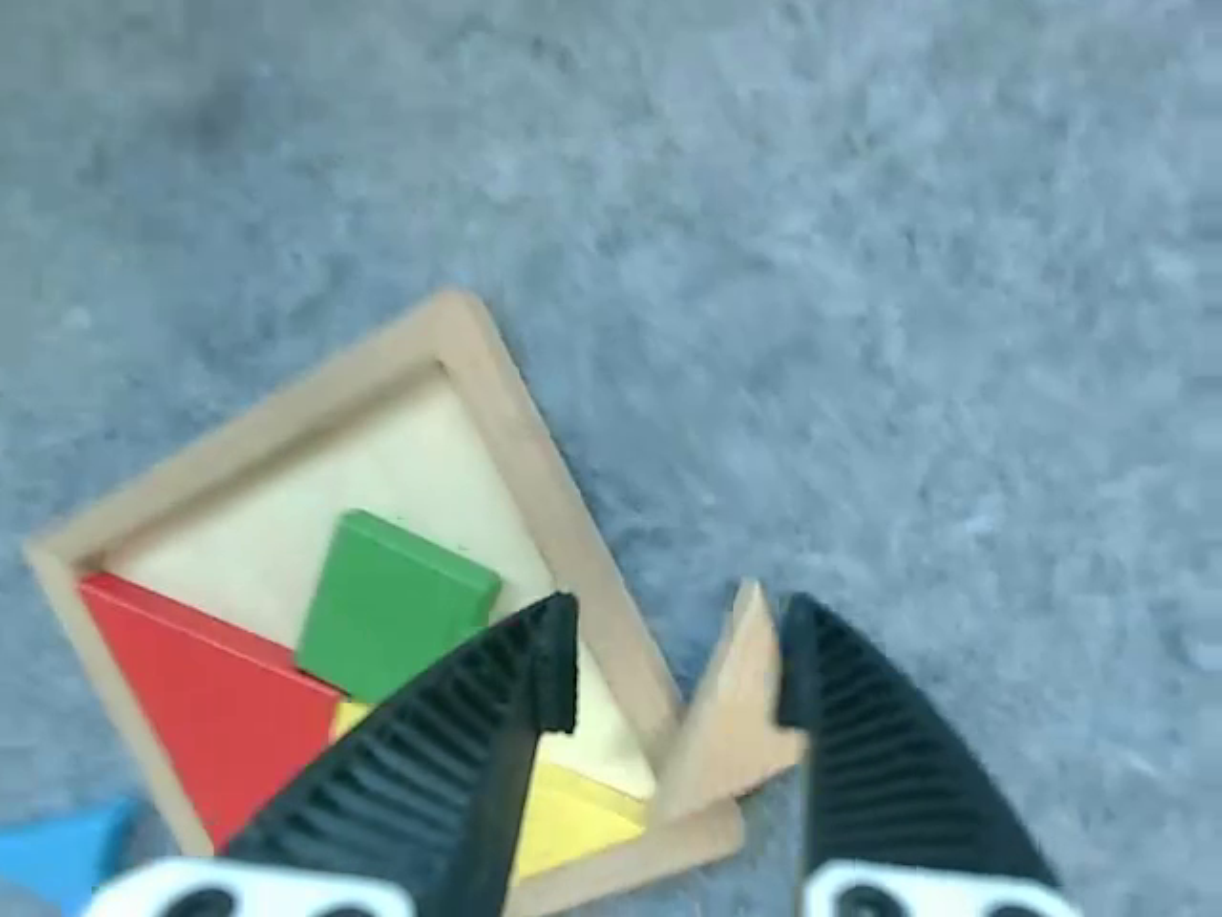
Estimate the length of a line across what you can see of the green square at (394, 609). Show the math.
Physical span ≈ 3.7 cm
Edge pixels: (354, 698), (427, 540)
Apparent span = √((427 − 354)² + (698 − 540)²) = 174 px
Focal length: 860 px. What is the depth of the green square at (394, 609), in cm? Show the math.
Depth = focal length × physical span / apparent span = 860 × 3.7 / 174 = 18.3 cm
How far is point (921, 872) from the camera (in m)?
0.077
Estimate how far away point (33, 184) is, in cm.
19.1
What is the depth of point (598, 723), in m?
0.171
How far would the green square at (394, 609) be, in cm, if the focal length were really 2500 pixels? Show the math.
Depth = focal length × physical span / apparent span = 2500 × 3.7 / 174 = 53.2 cm
